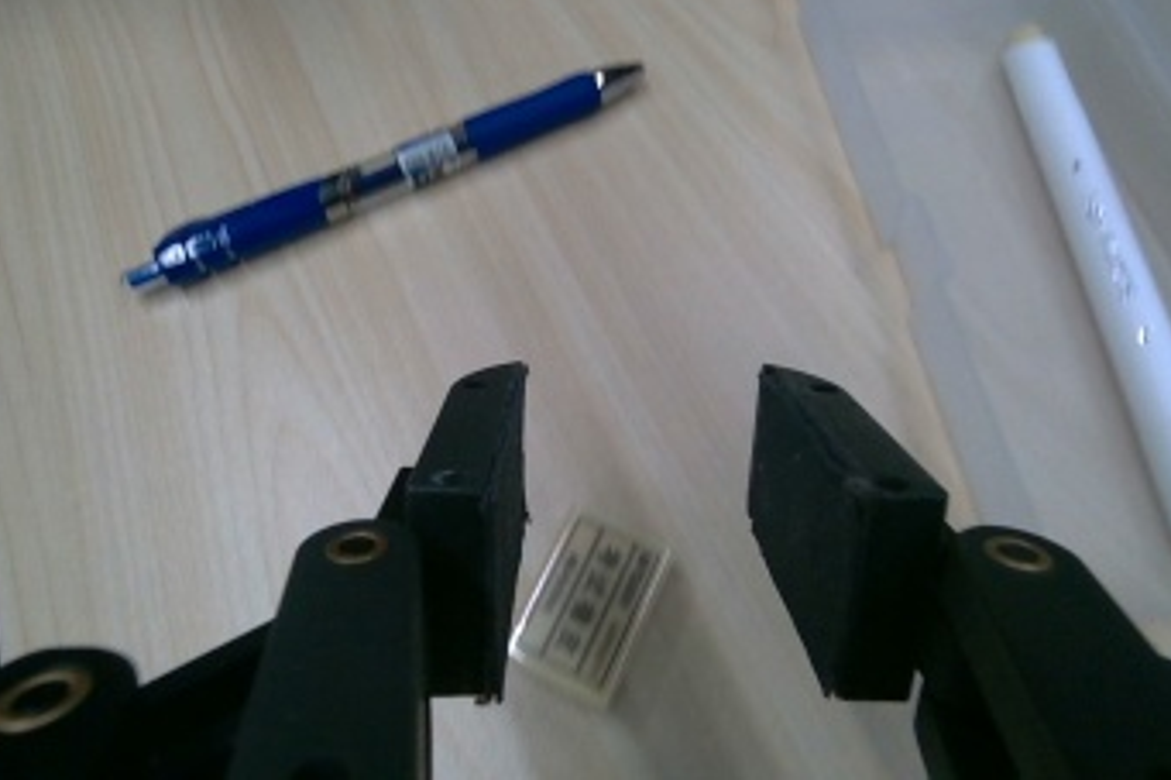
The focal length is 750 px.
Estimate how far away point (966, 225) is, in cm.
19.0
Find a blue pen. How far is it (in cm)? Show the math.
Location: (379, 163)
Opposite edges: (125, 279), (641, 73)
Size in the image = √((641 − 125)² + (279 − 73)²) = 556 px
Actual size ≈ 14.9 cm
Depth = focal length × actual size / size in the image = 750 × 14.9 / 556 = 20.1 cm
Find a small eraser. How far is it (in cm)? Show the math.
Location: (588, 609)
Opposite edges: (556, 680), (623, 530)
Size in the image = √((623 − 556)² + (680 − 530)²) = 164 px
Actual size ≈ 3.0 cm
Depth = focal length × actual size / size in the image = 750 × 3.0 / 164 = 13.7 cm
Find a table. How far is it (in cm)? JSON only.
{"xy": [149, 434], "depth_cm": 17.6}
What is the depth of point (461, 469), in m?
0.08
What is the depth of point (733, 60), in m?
0.22
